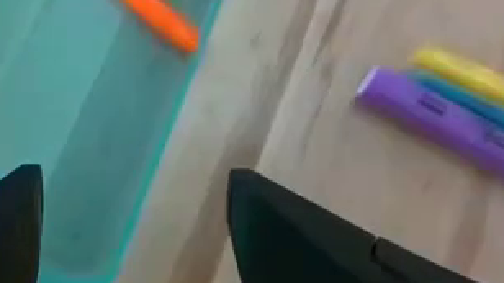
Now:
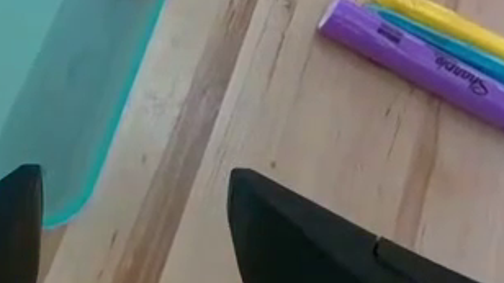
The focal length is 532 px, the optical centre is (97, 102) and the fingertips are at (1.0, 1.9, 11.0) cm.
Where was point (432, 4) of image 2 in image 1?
[484, 68]
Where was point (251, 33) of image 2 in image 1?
[286, 102]
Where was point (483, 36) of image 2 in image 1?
out of view
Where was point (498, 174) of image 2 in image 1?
out of view
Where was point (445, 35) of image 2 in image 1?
[498, 103]
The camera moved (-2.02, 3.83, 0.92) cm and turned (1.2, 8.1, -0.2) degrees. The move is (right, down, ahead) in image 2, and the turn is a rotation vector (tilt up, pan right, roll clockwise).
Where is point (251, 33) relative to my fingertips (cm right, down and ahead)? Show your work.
In image 1: (286, 102)
Lens distortion: small
Without the rotation = (286, 102) rotated by (-1.2, -8.1, 0.2) degrees = (205, 113)
Shift in y = 113 - 33 = 80 px
Pixels from centre = 113 - 102 = 11 px
Depth = (focal length · move down - pixels from centre · move ahead) / shift = (532 · 3.83 - 11 · 0.92) / 80 = (2037.56 - 10.12) / 80 = 2027.44 / 80 = 25.3 cm
Right of the camera = (x - centre x) · depth / focal length = (251 - 97) · 25.3 / 532 = 7.3 cm
Down from the camera = (y - centre y) · depth / focal length = (33 - 102) · 25.3 / 532 = -3.3 cm
Offset = (right, down, depth) - fingertips = (7.3, -3.3, 25.3) - (1.0, 1.9, 11.0) = (6.3, -5.2, 14.3) cm
If I closed now, would that point be between the fingertips? no
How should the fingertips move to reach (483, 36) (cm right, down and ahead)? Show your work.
In image 1: out of view, so can't triangulate
Depth ≈ 24.6 cm
Right of the camera ≈ 18.1 cm
Down from the camera ≈ -3.1 cm
Offset = (right, down, depth) - fingertips = (18.1, -3.1, 24.6) - (1.0, 1.9, 11.0) = (17.1, -5.0, 13.6) cm
If I closed now, would that point be between the fingertips? no
